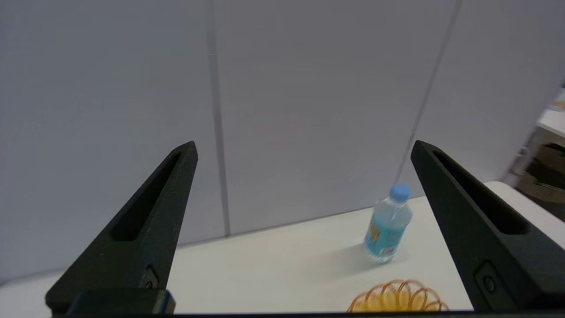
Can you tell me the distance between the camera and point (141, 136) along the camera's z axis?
428 mm

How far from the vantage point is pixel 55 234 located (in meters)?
0.480

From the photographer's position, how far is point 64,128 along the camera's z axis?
38.7 centimetres

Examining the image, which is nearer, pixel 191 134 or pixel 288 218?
pixel 191 134

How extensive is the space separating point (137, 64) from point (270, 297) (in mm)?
431

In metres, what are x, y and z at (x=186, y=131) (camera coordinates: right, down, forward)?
(-0.157, -0.050, 0.447)

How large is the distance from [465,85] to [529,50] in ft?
0.500

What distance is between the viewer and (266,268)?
0.561 metres

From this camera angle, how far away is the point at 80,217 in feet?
1.562

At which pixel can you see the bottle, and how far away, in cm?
(388, 229), 51.1 cm

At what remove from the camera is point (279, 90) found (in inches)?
17.88

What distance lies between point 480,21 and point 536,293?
593 mm

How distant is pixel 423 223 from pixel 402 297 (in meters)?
0.247

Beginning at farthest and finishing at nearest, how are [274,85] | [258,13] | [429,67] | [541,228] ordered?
[541,228] → [429,67] → [274,85] → [258,13]

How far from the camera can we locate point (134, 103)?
39.8cm

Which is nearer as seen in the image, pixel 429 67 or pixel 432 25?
pixel 432 25

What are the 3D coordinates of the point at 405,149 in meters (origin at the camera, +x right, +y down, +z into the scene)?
(0.260, -0.030, 0.620)

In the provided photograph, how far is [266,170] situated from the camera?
0.543 meters
